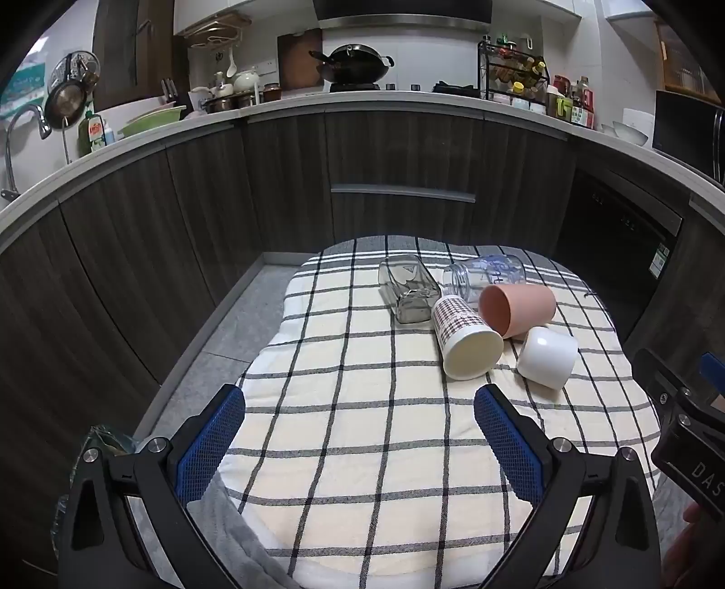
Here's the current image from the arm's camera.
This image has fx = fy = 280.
Nearer to camera: the checked cloth near [363, 453], or the spot at pixel [590, 345]?
=> checked cloth near [363, 453]
Nearer to camera: the spot at pixel [495, 417], or the spot at pixel [524, 370]?
=> spot at pixel [495, 417]
Nearer to camera: the spot at pixel [334, 206], or the spot at pixel [371, 308]?
=> spot at pixel [371, 308]
